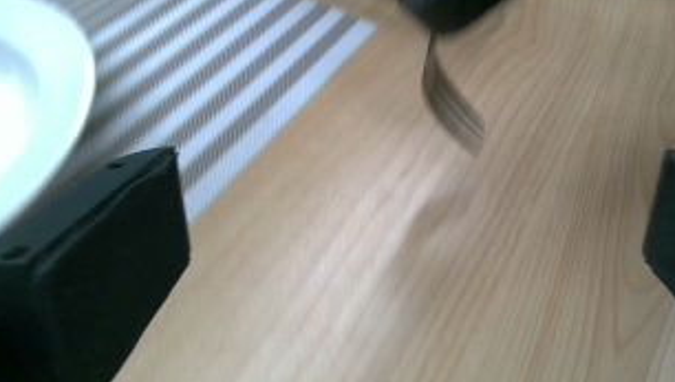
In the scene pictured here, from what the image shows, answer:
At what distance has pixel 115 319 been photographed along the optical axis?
72mm

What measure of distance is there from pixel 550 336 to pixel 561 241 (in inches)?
1.88

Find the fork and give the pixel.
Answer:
(451,100)

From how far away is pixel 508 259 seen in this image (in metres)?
0.22

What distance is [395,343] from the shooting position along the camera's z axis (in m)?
0.20

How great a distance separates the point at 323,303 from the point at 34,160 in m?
0.14

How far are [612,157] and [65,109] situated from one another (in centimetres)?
27.9

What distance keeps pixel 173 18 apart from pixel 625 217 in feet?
0.99

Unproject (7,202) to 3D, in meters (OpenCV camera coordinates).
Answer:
(-0.133, 0.004, 0.209)

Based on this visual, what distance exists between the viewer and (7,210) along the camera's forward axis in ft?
0.67

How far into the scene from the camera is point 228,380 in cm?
19.8

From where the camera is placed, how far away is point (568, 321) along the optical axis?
0.660ft

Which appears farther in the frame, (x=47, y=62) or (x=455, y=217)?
(x=47, y=62)

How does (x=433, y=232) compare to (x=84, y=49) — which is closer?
(x=433, y=232)

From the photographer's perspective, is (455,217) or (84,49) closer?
(455,217)

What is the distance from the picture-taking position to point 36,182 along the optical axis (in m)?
0.21

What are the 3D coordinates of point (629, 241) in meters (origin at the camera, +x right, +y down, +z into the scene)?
(0.142, 0.025, 0.220)

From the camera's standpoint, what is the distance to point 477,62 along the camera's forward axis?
29.3 centimetres
